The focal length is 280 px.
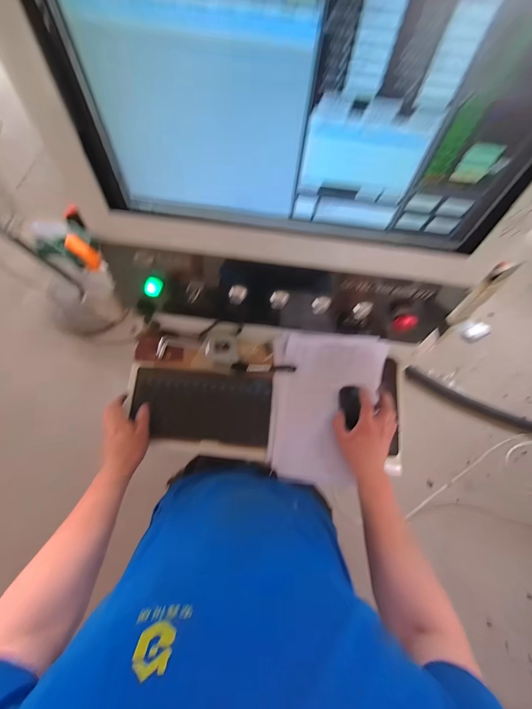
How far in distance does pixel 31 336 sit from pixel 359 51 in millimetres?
1804

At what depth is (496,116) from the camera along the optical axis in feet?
0.893

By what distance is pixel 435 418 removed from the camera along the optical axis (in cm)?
148.7

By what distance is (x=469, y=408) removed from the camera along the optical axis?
1549mm

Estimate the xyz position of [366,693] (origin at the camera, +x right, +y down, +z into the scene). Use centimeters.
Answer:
(11.3, 38.3, 31.6)

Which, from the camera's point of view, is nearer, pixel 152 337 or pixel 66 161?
pixel 66 161

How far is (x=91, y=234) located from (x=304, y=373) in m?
0.443

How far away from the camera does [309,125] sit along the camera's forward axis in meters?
0.295

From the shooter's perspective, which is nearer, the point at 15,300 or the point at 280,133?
the point at 280,133

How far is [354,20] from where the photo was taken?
229mm

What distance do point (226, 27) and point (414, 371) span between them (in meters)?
1.580

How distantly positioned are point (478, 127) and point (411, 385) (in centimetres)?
143.3

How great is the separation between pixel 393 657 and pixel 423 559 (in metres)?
0.141

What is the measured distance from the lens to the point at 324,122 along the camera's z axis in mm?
290

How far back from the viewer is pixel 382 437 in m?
0.520

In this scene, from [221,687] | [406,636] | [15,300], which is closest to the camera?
[221,687]

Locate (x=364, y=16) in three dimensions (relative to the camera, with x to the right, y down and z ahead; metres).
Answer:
(0.080, -0.275, 0.227)

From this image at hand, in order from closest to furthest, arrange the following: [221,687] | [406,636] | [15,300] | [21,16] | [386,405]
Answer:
1. [21,16]
2. [221,687]
3. [406,636]
4. [386,405]
5. [15,300]

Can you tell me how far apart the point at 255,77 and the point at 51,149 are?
0.248 meters

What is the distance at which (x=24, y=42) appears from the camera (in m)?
0.252

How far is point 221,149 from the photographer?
335 millimetres

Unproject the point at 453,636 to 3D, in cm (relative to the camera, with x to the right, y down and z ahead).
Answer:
(23.7, 35.7, 35.3)

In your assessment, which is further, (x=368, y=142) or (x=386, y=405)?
(x=386, y=405)
